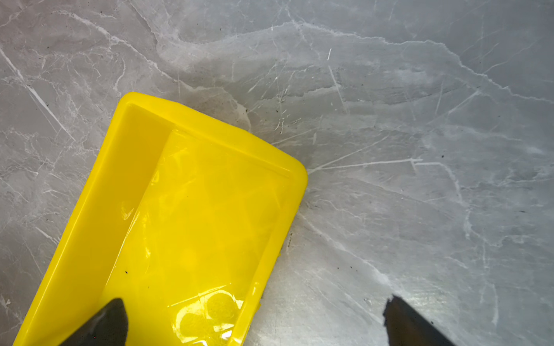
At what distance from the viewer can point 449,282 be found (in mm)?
225

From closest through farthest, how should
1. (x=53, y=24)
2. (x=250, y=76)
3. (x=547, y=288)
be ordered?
(x=547, y=288)
(x=250, y=76)
(x=53, y=24)

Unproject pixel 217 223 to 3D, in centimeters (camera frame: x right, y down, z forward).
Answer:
(-6.2, 4.7, 26.4)

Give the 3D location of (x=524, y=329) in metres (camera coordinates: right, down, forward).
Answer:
(0.180, 0.107, 0.213)

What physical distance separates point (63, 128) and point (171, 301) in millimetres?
260

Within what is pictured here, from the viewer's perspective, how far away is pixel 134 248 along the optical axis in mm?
278

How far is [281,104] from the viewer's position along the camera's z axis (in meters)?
0.271

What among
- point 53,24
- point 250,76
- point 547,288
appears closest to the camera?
point 547,288

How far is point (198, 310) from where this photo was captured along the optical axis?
25.7cm

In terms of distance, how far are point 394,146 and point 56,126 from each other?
415 mm

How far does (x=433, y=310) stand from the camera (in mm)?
224

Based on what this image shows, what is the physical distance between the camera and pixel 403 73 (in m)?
0.252

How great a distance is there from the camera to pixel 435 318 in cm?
22.4

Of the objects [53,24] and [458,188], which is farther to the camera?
[53,24]

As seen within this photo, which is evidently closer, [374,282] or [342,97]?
[374,282]

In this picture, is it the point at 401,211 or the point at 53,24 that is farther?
the point at 53,24

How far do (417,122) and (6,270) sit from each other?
1.658 feet

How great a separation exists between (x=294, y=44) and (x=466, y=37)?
0.156 m

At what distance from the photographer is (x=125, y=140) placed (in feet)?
0.755

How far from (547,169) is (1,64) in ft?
2.217

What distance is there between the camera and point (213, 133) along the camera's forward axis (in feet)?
0.659

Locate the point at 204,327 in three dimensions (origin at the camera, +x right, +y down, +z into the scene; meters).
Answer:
(-0.072, 0.140, 0.254)

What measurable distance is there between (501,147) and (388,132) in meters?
0.085
